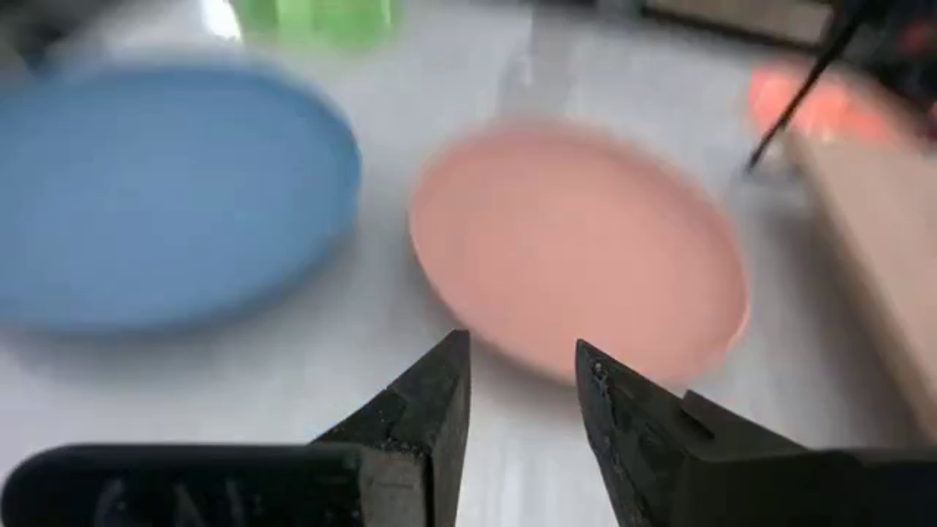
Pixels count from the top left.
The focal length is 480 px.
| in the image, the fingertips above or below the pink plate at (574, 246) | below |
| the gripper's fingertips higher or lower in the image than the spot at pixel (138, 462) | higher |
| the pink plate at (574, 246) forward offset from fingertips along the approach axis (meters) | 0.18 |
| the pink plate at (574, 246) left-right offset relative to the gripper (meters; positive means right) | 0.05 |
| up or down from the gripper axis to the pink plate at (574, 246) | down |
